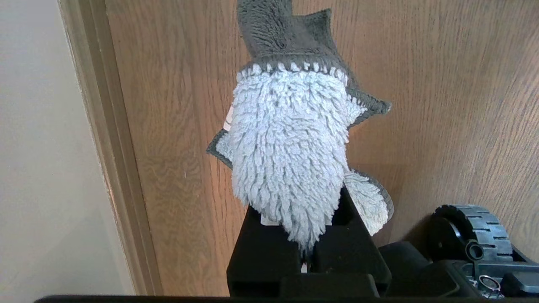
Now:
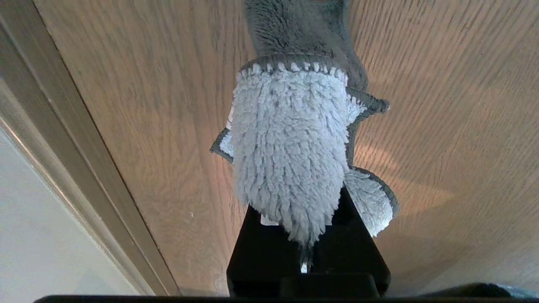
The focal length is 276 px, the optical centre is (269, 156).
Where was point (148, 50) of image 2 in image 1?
[165, 20]
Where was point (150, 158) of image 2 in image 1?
[156, 112]
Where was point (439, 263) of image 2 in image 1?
[391, 197]
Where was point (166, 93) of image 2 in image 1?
[173, 50]
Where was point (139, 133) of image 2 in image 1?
[151, 88]
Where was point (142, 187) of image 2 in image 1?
[146, 147]
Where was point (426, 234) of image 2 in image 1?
[369, 161]
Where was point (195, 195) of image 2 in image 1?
[188, 149]
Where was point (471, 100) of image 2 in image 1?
[350, 32]
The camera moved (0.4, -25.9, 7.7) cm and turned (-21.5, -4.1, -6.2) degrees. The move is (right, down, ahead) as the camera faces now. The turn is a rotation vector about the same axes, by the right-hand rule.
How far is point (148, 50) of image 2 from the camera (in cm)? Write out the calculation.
Match in image 1: (165, 20)
Lens distortion: small
With the camera's turn undone = (165, 20) rotated by (21.5, 4.1, 6.2) degrees = (183, -155)
Disparity in y = -155 - 50 = -205 px
Pixels from centre = -155 - 156 = -311 px
Depth = (focal length * move down - pixels from centre * move ahead) / disparity = (276 * (-25.9) - (-311) * 7.7) / (-205) = (-7148.4 - (-2394.7)) / (-205) = -4753.7 / (-205) = 23.2 cm
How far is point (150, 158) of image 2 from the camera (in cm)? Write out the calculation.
Match in image 1: (156, 112)
Lens distortion: small
With the camera's turn undone = (156, 112) rotated by (21.5, 4.1, 6.2) degrees = (175, -17)
Disparity in y = -17 - 158 = -175 px
Pixels from centre = -17 - 156 = -173 px
Depth = (focal length * move down - pixels from centre * move ahead) / disparity = (276 * (-25.9) - (-173) * 7.7) / (-175) = (-7148.4 - (-1332.1)) / (-175) = -5816.3 / (-175) = 33.2 cm
